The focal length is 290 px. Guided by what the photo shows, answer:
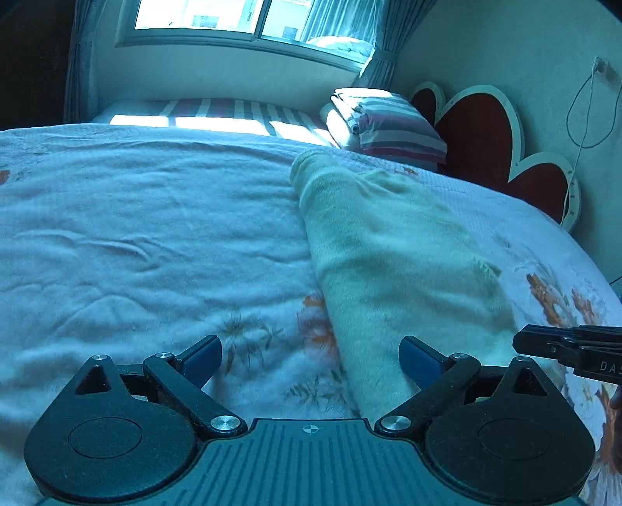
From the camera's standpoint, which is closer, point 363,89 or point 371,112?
point 371,112

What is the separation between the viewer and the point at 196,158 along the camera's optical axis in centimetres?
29.8

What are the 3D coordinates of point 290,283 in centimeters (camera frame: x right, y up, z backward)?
(-1.5, -0.9, -20.2)

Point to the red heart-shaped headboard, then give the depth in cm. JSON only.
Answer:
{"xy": [497, 140], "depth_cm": 112.4}

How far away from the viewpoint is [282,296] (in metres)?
0.191

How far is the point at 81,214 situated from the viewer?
186 millimetres

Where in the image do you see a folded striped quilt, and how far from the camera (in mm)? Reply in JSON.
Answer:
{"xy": [384, 124], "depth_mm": 1189}

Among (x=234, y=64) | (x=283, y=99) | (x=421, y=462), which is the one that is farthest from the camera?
(x=283, y=99)

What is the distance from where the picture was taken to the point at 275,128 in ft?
4.291

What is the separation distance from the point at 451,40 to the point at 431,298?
208.5cm

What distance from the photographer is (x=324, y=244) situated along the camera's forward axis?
0.210 metres

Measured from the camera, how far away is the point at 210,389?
132 millimetres

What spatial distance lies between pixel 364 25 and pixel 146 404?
352.7 cm

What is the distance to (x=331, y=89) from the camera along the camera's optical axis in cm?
164.9

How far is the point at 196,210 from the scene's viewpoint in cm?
23.1

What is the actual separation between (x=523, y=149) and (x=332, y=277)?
1379 millimetres

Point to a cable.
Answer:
[587, 118]

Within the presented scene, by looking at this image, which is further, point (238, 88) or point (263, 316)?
point (238, 88)

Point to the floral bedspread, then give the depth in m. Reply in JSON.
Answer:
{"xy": [136, 233], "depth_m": 0.192}

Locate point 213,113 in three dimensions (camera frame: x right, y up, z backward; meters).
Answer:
(-0.514, 0.818, -1.309)

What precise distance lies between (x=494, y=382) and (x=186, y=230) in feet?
0.709

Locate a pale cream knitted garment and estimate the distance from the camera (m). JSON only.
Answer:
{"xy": [393, 253], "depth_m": 0.197}
